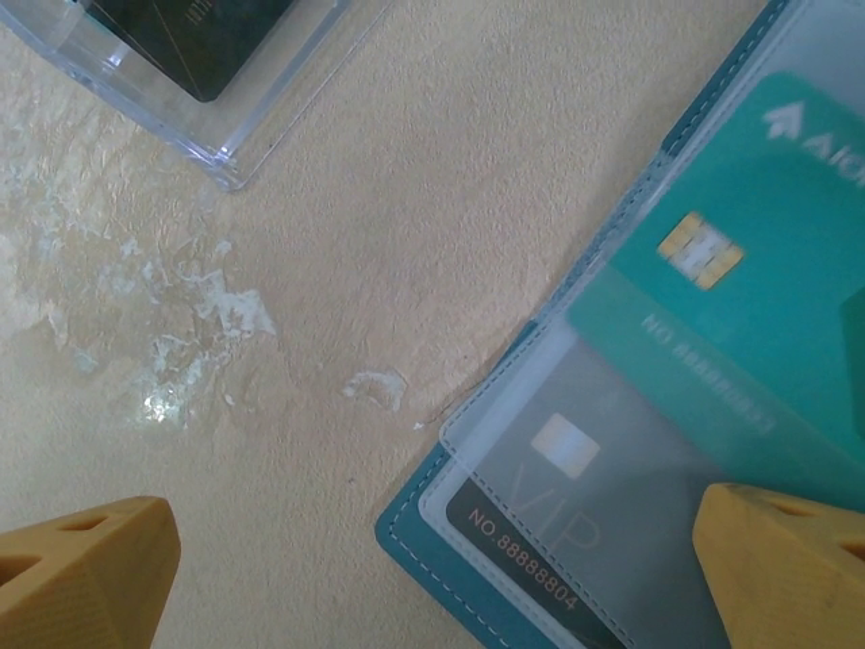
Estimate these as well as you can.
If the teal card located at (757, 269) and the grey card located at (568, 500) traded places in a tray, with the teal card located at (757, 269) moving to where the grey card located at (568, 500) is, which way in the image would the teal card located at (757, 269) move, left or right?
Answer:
Left.
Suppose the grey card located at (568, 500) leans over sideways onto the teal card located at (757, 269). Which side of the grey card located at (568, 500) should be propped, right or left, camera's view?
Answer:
Right.
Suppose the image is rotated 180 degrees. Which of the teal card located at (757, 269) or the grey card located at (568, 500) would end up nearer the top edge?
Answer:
The grey card.
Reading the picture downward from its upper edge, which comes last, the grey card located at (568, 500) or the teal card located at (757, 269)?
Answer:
The grey card.
